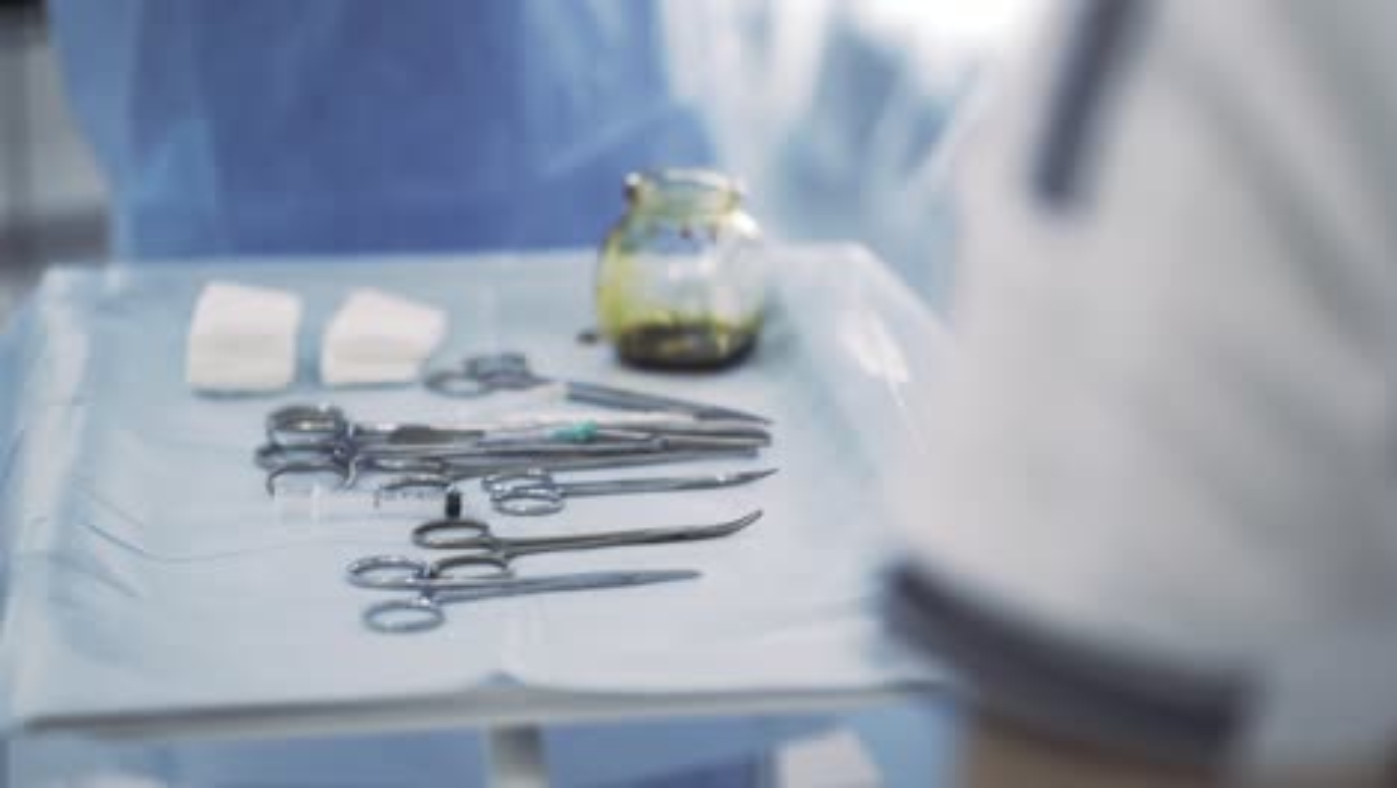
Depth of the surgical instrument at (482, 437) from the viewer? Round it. Its depth is about 1.12 m.
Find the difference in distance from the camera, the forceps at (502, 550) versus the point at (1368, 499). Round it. Close to 0.26 m.
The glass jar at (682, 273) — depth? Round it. Roughly 1.21 m.
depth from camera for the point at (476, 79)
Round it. It's 1.45 m away.
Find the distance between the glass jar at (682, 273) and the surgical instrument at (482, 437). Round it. About 0.14 m.
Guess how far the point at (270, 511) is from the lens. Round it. Somewhere near 1.07 m.
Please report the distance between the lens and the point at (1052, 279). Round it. It's 0.77 m away.
